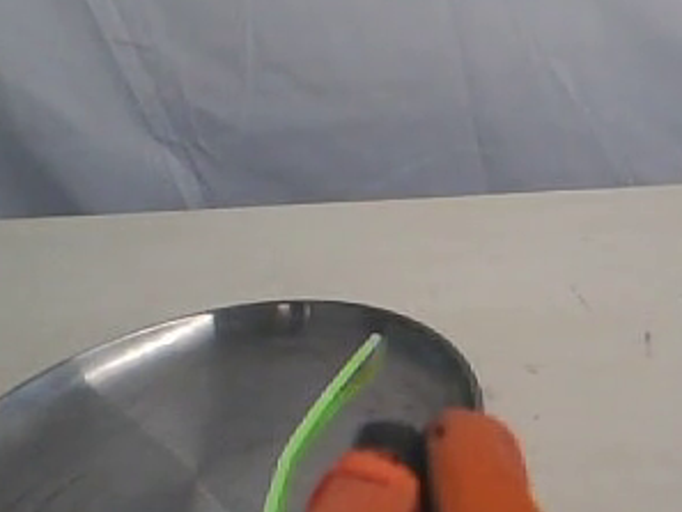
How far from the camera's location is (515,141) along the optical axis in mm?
825

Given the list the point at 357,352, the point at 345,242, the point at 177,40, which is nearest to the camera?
the point at 357,352

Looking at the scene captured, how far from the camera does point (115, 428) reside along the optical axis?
560mm

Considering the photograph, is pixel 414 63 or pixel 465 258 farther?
pixel 414 63

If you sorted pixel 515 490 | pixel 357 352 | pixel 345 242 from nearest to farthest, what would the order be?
pixel 515 490, pixel 357 352, pixel 345 242

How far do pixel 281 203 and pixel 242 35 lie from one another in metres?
0.143

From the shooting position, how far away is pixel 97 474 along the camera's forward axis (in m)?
0.528

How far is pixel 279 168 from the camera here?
0.914m

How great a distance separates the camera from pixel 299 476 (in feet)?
1.619

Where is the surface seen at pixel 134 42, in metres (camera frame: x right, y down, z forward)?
(-0.161, -0.168, 0.899)

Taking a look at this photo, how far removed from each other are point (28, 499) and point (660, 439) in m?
0.277

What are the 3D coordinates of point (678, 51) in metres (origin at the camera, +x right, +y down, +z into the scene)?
(0.230, -0.139, 0.752)

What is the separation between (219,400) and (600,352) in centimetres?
18.6

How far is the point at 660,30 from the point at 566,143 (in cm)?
10.8

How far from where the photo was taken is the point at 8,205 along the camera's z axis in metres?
1.032

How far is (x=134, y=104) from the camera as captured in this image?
3.048 feet

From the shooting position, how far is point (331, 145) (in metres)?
0.886

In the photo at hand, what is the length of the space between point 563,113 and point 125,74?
0.354 meters

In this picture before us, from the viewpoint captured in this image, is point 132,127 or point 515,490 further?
point 132,127

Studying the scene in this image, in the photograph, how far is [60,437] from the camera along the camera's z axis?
0.560 meters

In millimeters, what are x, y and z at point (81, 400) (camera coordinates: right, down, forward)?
(-128, 72, 582)

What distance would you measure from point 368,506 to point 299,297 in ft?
1.809

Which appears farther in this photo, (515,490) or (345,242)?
(345,242)
